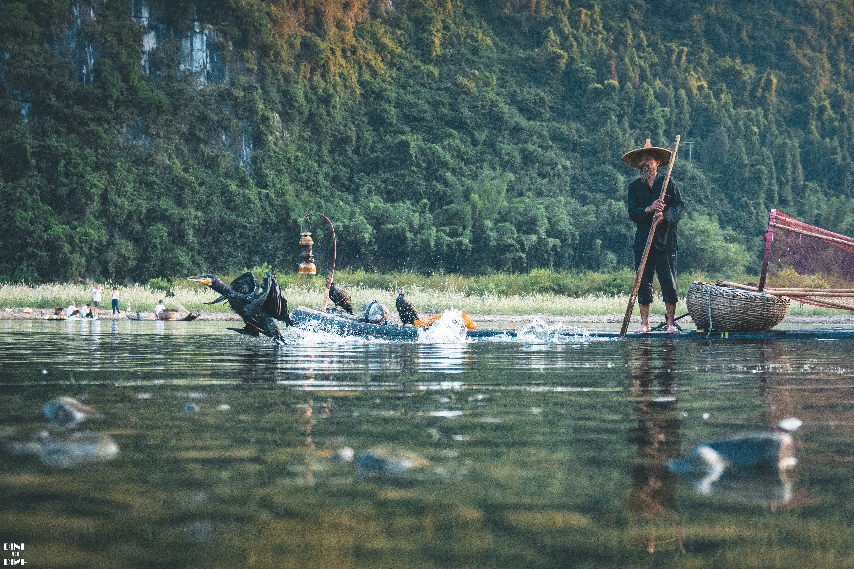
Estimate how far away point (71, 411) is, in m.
2.98
